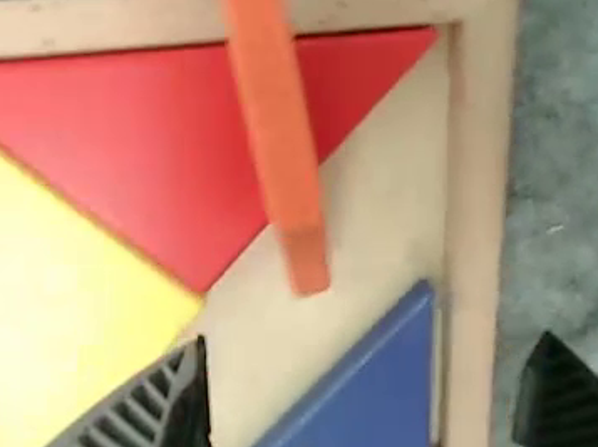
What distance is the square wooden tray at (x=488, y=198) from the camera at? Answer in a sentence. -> The square wooden tray at (x=488, y=198) lies at roughly 0.157 meters from the camera.
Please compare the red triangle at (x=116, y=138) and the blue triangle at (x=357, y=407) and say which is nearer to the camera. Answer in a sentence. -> Between the red triangle at (x=116, y=138) and the blue triangle at (x=357, y=407), the lens is nearest to the red triangle.
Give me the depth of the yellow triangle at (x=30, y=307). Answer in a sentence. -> The distance from the camera to the yellow triangle at (x=30, y=307) is 0.155 meters.
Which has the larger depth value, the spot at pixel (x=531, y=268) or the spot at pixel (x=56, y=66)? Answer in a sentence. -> Seen from the camera, of the spot at pixel (x=531, y=268) and the spot at pixel (x=56, y=66) the further one is the spot at pixel (x=531, y=268).
